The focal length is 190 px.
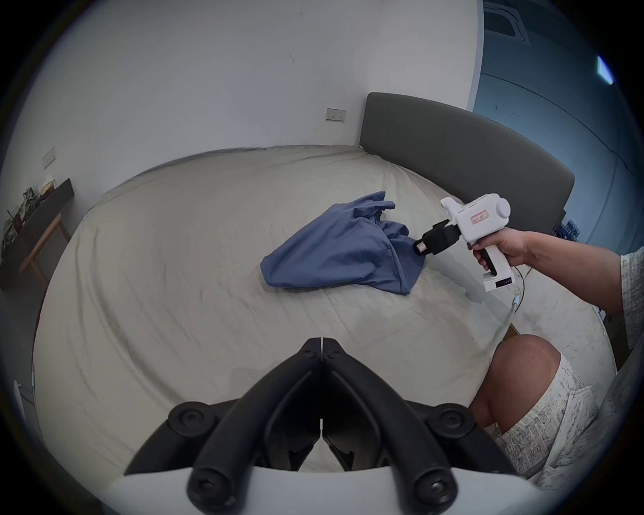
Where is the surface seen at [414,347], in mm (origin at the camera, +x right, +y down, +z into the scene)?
(154, 150, 275)

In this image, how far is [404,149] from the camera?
3.436ft

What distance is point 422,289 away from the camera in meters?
0.37

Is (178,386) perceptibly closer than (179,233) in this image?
Yes

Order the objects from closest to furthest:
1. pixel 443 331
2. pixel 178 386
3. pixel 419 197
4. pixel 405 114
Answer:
pixel 178 386 → pixel 443 331 → pixel 419 197 → pixel 405 114

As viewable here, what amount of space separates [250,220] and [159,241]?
0.854 ft

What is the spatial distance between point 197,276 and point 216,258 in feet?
0.20

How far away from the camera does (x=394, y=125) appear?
3.381ft

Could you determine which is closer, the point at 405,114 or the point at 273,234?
the point at 273,234

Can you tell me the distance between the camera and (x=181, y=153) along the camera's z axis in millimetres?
842

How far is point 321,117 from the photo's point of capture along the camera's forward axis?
114.2 cm

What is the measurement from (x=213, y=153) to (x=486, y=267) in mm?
1390

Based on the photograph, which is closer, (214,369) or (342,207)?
(214,369)

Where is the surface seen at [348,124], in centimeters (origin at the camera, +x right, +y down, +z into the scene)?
(20.7, -106.0, 126.9)

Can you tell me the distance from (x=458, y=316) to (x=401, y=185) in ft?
2.28

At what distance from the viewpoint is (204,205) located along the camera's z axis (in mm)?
517

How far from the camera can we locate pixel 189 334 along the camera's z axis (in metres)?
0.24

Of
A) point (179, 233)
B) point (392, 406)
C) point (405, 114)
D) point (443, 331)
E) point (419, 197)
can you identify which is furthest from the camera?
point (405, 114)

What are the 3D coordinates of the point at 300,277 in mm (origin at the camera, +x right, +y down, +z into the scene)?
(-37, 33, 320)

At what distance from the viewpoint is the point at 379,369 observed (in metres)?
0.25

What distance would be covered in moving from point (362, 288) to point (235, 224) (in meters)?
0.35

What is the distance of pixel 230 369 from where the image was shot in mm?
220

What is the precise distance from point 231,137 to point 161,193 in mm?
636
